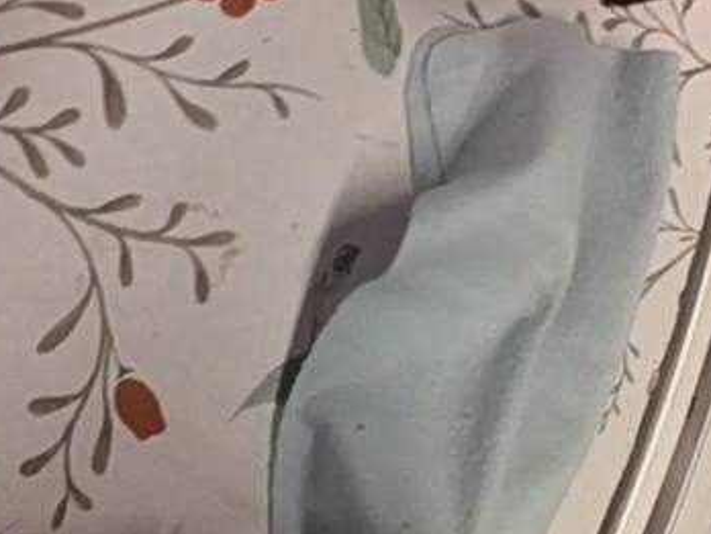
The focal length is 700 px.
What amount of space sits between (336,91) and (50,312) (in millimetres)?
63

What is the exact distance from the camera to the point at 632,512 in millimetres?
145

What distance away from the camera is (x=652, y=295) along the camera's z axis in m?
0.149

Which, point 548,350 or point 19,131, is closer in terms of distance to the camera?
point 19,131

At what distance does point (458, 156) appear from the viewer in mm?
128

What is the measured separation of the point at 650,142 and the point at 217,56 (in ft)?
0.292

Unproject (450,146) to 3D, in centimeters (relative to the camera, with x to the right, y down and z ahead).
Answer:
(1.8, -2.3, 13.1)

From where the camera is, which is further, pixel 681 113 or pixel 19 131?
pixel 681 113

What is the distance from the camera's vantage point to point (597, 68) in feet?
0.449

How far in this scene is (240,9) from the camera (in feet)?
0.382

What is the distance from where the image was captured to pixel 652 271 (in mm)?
149

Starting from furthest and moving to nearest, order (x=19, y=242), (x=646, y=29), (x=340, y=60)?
(x=646, y=29), (x=340, y=60), (x=19, y=242)

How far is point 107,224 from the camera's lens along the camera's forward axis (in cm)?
10.8

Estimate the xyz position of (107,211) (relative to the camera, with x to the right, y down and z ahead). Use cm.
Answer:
(-4.0, -0.9, 10.8)

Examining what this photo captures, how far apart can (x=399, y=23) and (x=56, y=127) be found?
0.217ft

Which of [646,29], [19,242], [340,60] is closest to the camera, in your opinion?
[19,242]

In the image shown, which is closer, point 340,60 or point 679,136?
point 340,60

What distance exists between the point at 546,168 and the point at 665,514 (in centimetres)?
9.1

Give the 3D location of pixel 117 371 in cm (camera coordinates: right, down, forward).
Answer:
(-3.9, 1.7, 10.8)

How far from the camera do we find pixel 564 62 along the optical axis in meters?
0.133

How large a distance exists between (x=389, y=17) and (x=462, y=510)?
0.090 meters

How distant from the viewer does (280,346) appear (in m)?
0.118

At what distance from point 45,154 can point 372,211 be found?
58 mm
